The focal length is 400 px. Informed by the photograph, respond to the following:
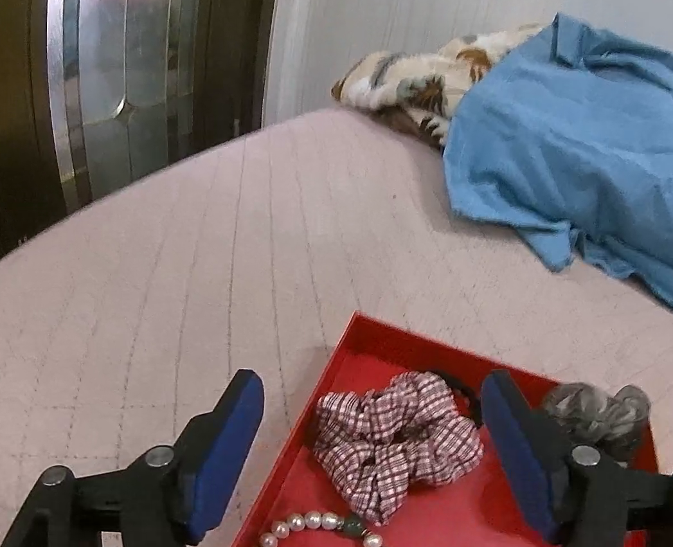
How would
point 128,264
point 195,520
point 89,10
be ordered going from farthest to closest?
point 89,10 → point 128,264 → point 195,520

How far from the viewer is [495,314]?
33.0cm

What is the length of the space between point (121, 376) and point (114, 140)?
654 mm

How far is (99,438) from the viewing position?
0.19 metres

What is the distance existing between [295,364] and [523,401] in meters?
0.19

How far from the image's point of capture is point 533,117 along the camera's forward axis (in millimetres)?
467

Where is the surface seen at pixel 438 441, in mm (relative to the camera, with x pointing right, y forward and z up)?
(52, 188, -88)

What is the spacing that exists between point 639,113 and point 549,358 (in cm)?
46.2

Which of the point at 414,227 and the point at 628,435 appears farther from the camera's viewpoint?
the point at 414,227

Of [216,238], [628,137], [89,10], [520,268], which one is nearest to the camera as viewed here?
[216,238]

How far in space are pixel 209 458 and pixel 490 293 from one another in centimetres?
32.3

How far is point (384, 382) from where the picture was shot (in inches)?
9.90

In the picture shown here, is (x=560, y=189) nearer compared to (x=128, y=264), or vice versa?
(x=128, y=264)

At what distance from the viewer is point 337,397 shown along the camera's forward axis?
0.657 feet

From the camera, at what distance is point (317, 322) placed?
11.58 inches

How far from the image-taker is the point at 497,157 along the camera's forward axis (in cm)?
47.5

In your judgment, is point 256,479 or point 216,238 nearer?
point 256,479

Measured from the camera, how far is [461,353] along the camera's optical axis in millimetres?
242

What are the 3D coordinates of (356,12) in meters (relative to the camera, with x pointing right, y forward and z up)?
(0.035, 0.823, 0.645)

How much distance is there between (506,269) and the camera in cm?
39.0

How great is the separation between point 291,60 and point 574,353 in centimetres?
98.4

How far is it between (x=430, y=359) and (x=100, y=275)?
0.906 feet

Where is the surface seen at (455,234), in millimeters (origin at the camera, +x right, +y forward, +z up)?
(133, 427, 43)
